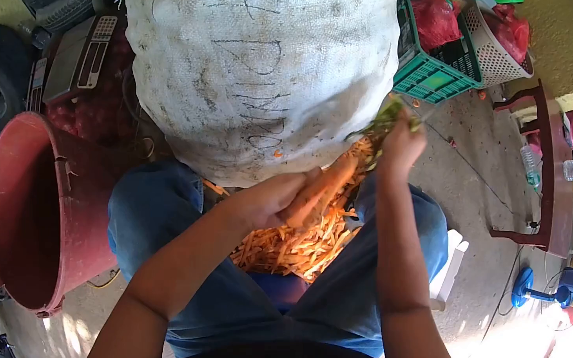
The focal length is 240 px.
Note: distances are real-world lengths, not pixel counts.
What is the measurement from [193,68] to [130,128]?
0.68 metres

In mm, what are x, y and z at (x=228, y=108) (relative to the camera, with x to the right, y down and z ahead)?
(-79, -99, 316)

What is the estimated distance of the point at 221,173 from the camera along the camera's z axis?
1.610ft

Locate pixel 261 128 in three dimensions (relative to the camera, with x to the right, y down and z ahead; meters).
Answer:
(-0.038, -0.077, 0.357)

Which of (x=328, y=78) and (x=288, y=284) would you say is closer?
(x=328, y=78)

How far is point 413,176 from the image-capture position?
884 mm

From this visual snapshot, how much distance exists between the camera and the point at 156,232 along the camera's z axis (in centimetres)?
29.7

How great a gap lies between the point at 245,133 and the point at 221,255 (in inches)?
7.32

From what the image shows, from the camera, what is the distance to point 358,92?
37.0cm

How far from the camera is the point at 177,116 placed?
33.1 centimetres

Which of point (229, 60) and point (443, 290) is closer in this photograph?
point (229, 60)

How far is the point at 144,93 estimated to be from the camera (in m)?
0.31

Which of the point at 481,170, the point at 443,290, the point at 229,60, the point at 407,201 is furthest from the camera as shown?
the point at 481,170

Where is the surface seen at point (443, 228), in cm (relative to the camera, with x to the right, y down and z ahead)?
(28.5, 8.1, 36.3)

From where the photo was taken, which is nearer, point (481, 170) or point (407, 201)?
point (407, 201)

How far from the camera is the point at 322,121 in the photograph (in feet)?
1.29

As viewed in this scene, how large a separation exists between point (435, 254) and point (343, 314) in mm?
191

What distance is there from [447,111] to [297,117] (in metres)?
1.02

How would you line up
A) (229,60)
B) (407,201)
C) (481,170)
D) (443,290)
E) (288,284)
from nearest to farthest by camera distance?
(229,60) → (407,201) → (288,284) → (443,290) → (481,170)

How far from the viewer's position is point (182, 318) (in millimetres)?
305

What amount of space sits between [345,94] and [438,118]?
0.88 m

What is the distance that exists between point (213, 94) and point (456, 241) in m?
1.11

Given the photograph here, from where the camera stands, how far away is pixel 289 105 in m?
0.33
